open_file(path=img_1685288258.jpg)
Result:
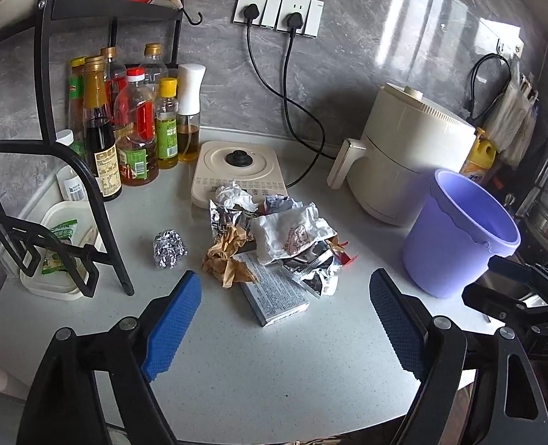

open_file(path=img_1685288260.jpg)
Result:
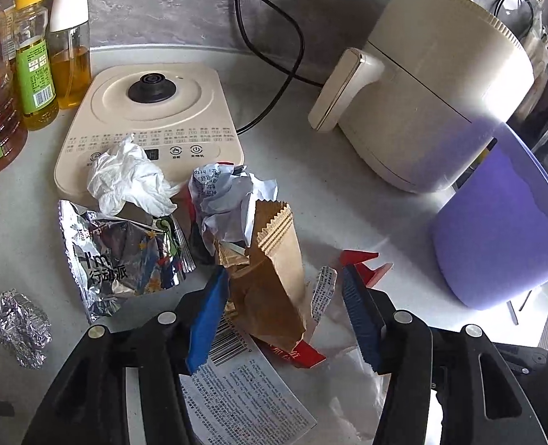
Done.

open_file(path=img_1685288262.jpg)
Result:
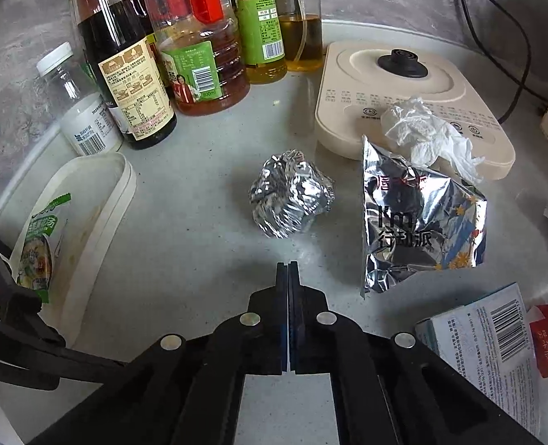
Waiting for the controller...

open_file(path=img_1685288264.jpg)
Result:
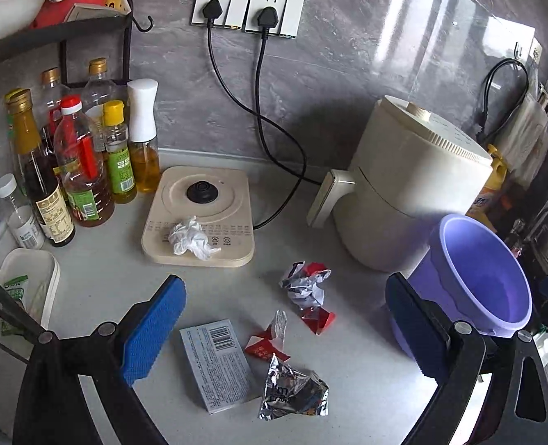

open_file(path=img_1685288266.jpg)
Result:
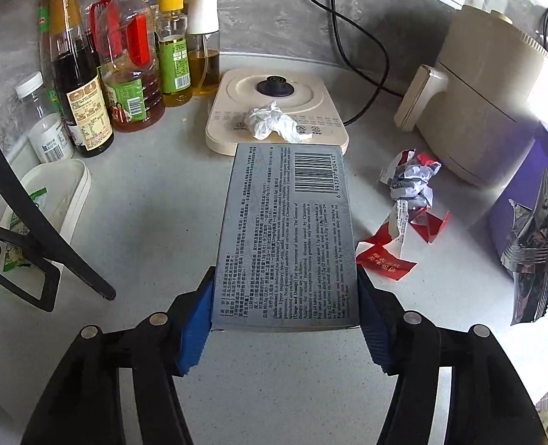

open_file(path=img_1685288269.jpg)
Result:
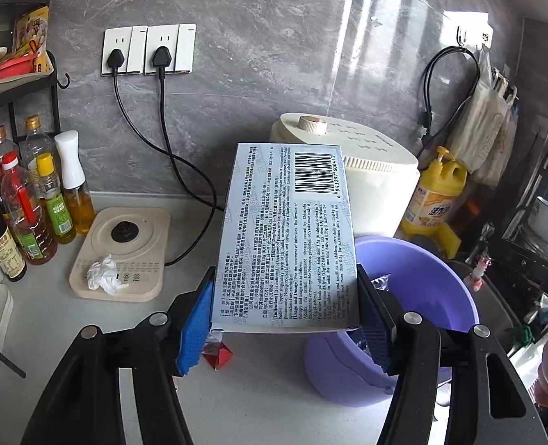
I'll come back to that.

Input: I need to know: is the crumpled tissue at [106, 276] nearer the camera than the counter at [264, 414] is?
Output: no
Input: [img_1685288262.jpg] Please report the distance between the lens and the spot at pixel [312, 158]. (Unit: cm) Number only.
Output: 18
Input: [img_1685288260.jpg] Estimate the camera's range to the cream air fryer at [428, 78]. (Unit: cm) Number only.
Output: 19
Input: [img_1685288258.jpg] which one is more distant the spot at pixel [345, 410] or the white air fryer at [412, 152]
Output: white air fryer at [412, 152]
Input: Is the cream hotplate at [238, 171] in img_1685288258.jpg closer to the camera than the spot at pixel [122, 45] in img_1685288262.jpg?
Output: no
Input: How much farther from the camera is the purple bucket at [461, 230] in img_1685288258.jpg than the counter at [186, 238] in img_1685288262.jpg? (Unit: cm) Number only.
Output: 12
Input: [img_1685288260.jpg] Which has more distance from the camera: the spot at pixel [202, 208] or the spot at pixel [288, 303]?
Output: spot at pixel [202, 208]
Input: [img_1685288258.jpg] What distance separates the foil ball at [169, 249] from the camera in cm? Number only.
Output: 31
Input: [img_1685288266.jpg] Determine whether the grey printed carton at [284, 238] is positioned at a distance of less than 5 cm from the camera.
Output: no
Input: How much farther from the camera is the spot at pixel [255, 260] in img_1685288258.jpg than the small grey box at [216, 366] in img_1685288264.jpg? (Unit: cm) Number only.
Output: 10
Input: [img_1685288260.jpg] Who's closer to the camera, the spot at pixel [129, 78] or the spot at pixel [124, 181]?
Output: spot at pixel [124, 181]
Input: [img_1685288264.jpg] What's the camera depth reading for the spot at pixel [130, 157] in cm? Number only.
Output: 38
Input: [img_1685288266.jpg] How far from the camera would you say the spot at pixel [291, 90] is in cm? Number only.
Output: 33
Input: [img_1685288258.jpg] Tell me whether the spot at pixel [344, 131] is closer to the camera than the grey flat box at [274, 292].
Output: no
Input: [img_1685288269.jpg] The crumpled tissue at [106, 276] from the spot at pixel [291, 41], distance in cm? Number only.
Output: 48
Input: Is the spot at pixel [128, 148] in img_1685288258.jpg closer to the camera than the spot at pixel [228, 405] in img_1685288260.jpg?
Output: no
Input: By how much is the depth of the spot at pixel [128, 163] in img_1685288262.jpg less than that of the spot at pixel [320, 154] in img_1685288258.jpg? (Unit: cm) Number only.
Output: 42
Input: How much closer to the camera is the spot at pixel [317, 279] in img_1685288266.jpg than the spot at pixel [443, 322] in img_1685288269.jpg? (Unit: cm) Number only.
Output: 15
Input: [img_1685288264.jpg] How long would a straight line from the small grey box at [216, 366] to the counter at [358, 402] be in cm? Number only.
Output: 18
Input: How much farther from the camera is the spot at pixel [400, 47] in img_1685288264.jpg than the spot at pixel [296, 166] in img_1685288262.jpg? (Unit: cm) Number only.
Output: 22
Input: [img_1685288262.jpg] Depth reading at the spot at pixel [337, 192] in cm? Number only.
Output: 16
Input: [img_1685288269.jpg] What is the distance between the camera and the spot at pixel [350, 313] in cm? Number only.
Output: 10
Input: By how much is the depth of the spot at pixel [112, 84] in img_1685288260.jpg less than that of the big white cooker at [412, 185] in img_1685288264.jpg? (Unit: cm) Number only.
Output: 8
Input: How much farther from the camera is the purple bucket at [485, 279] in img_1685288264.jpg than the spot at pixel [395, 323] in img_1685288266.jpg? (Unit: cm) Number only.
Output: 23
